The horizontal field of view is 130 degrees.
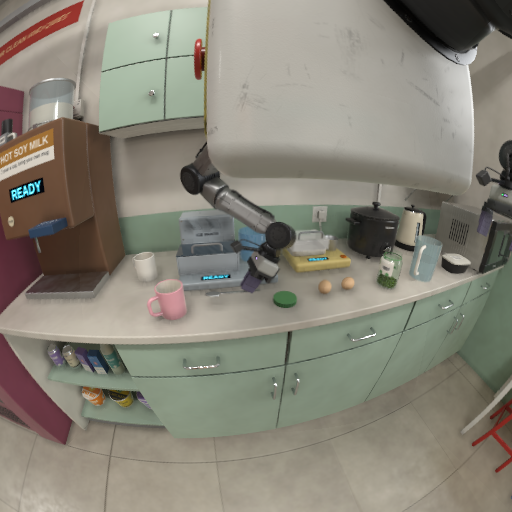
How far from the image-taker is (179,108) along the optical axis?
59.9 centimetres

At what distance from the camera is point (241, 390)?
2.293 ft

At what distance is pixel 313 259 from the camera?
0.845 m

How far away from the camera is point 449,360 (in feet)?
3.909

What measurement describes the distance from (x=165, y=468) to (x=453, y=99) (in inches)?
56.57

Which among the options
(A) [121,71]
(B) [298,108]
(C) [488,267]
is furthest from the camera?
(C) [488,267]

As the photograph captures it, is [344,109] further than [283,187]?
No

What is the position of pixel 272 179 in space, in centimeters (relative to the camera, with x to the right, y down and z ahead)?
(7.7, -35.6, 100.6)

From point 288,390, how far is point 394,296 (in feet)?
1.711

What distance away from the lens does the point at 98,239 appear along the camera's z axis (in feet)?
2.373

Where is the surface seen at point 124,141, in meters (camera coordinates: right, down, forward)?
(-0.590, -0.513, 0.800)

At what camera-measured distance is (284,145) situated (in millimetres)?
75

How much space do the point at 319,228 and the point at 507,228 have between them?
1.143 m

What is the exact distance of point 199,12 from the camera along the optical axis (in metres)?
0.441

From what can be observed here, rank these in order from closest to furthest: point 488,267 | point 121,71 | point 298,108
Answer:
point 298,108 → point 121,71 → point 488,267

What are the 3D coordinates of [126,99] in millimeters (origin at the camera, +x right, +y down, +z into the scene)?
(-436, -527, 541)

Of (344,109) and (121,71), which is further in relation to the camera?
(121,71)

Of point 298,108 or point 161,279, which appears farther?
point 161,279

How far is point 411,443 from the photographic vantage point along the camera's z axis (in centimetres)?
72.5

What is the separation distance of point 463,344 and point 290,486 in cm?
166.1

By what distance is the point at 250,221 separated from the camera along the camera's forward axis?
0.612m

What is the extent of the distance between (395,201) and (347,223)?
1.260 ft
